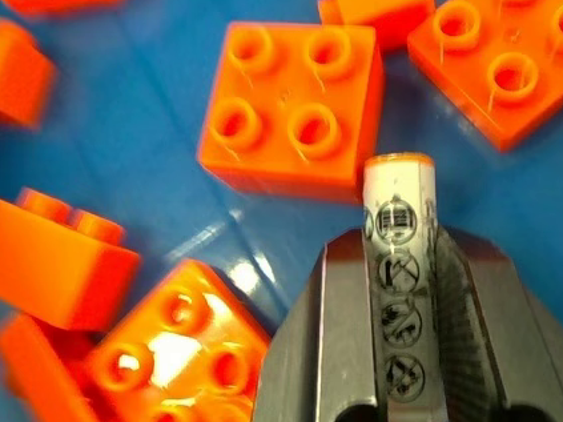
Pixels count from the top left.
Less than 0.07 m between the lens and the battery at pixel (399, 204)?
no
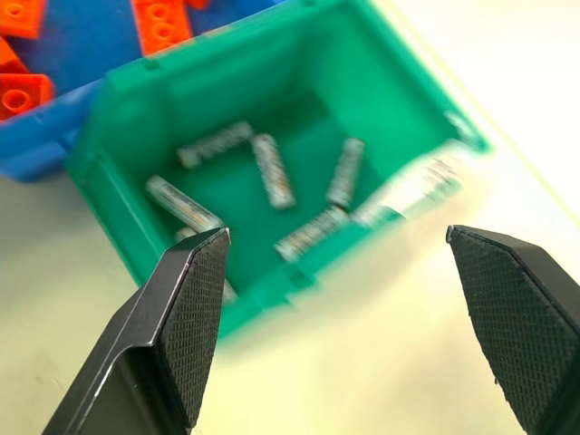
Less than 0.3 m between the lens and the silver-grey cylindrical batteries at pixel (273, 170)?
yes
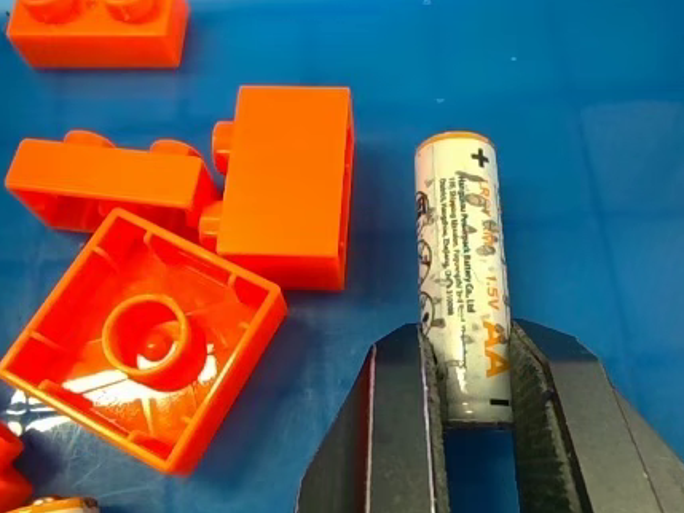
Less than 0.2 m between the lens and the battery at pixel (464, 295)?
yes
